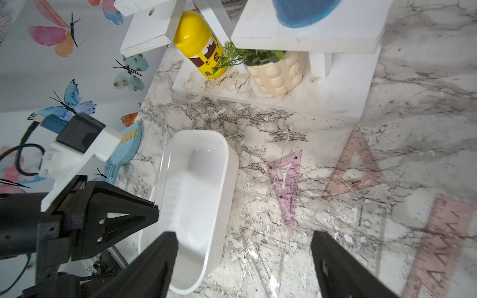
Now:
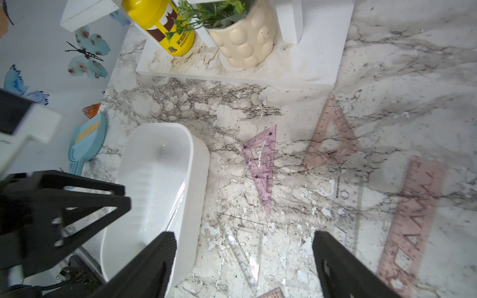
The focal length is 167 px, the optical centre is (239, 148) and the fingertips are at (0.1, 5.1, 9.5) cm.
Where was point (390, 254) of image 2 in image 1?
[413, 288]
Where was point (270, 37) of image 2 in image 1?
[300, 70]
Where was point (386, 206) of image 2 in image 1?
[410, 240]
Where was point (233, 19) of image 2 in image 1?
[271, 59]
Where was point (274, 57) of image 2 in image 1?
[302, 88]
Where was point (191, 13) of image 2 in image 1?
[235, 53]
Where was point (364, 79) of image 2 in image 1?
[389, 115]
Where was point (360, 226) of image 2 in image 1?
[382, 256]
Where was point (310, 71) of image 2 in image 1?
[336, 104]
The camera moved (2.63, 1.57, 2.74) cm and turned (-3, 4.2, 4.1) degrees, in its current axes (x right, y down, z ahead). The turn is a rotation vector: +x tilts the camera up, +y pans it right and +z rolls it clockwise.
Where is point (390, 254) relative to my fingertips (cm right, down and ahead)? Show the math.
In image 1: (413, 288)
Lens distortion: small
Corrected for the turn = (413, 288) rotated by (3, -4.2, -4.1) degrees = (392, 254)
Shift in x = 392 − 390 = 2 px, too small to triangulate
Depth by eye ≈ 18.4 cm
Right of the camera ≈ 16.7 cm
Down from the camera ≈ 11.0 cm
From the fingertips = (right, down, depth) − fingertips = (16.7, 11.0, 18.4) − (0.1, 5.1, 9.5) = (16.6, 5.9, 8.9) cm
Between the fingers? no
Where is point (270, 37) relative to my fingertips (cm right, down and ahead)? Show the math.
In image 1: (300, 70)
Lens distortion: small
Corrected for the turn = (300, 70) rotated by (3, -4.2, -4.1) degrees = (282, 57)
Shift in y = 57 − 37 = 20 px
Pixels from centre = 57 − 148 = -91 px
Depth = (focal length × move down − pixels from centre × move ahead) / shift = (167 × 1.57 − (-91) × 2.74) / 20 = (262.19 − (-249.34)) / 20 = 511.53 / 20 = 25.6 cm
Right of the camera ≈ 4.7 cm
Down from the camera ≈ -15.9 cm
From the fingertips = (right, down, depth) − fingertips = (4.7, -15.9, 25.6) − (0.1, 5.1, 9.5) = (4.6, -21.0, 16.1) cm
Between the fingers? no
